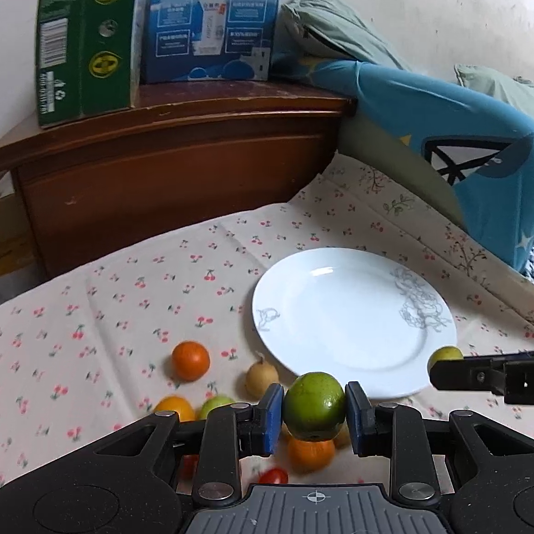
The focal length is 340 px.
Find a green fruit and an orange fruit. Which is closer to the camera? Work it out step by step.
Green fruit: pixel (315, 404), depth ≈ 13.2 cm
Orange fruit: pixel (190, 358), depth ≈ 25.7 cm
Compare the depths: 13.2 < 25.7
Closer to the camera: green fruit
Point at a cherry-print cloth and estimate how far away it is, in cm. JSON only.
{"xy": [59, 367], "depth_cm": 24.4}
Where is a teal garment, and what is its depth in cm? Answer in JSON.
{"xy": [322, 24], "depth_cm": 41.7}
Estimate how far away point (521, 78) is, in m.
1.026
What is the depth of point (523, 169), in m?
0.281
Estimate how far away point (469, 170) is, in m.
0.331
